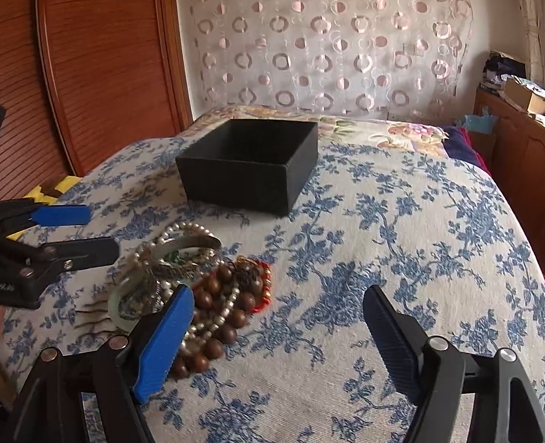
depth of the wooden wardrobe at pixel (99,59): 75.7 centimetres.
depth of the point at (350,66): 172.9 centimetres.
depth of the point at (265,104): 211.5 centimetres.
depth of the point at (297,215): 26.6 centimetres.
depth of the point at (464,328): 14.6 centimetres.
depth of the point at (464,156): 93.8 centimetres.
sensor-to-point at (133,16) distance: 83.1 centimetres.
